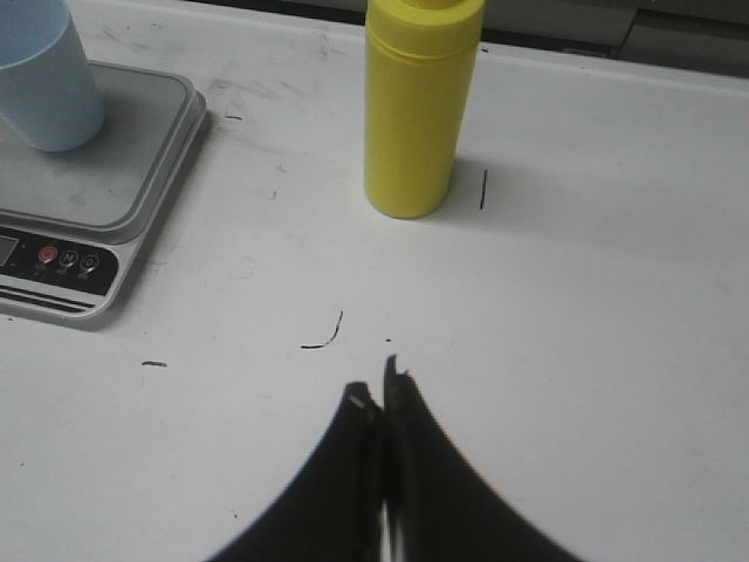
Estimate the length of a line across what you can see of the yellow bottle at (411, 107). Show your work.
Physical span: about 5.8 cm
Opposite edges: (366, 107), (463, 109)
Span in pixels = sqrt((463 - 366)^2 + (109 - 107)^2) = 97 px
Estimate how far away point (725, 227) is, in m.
0.42
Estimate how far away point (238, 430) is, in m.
0.34
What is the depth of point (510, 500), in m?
0.32
